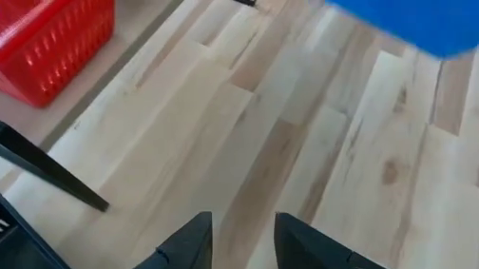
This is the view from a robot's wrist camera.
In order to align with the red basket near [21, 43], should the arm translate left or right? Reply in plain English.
Aligning the TCP with the red basket near [21, 43] requires a shift to the left.
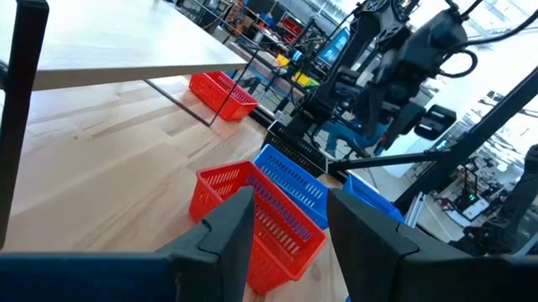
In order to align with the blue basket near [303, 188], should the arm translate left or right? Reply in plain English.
Aligning the TCP with the blue basket near [303, 188] requires a shift to the right.
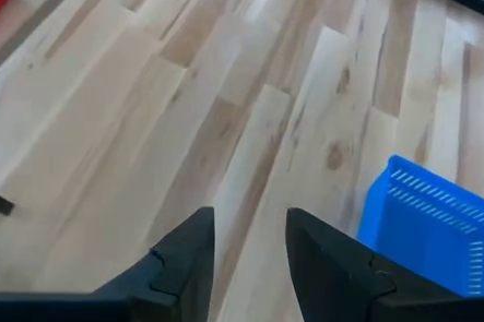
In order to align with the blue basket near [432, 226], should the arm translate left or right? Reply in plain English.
Aligning the TCP with the blue basket near [432, 226] requires a shift to the right.
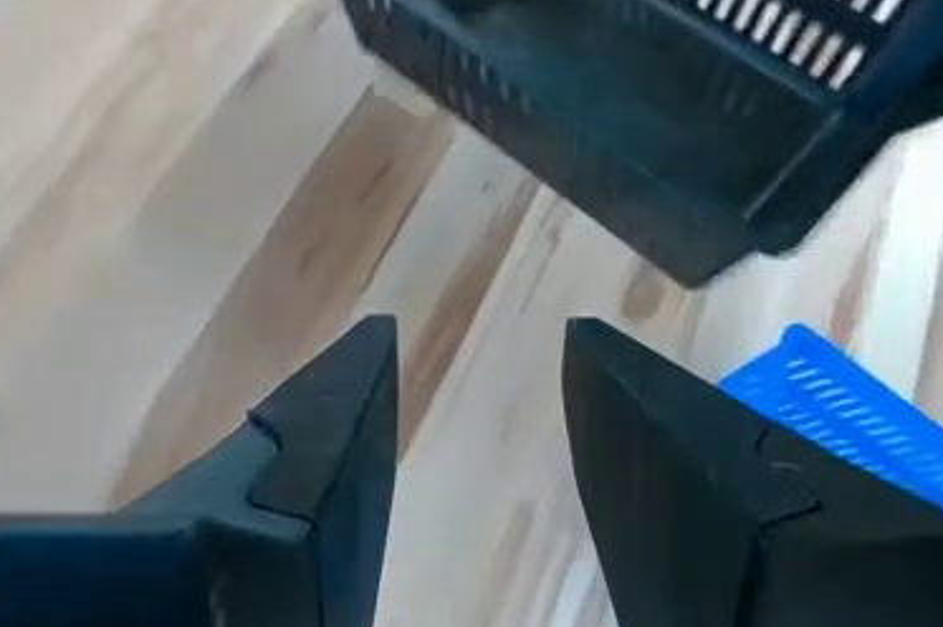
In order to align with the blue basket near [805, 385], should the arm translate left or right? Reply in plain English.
Aligning the TCP with the blue basket near [805, 385] requires a shift to the right.
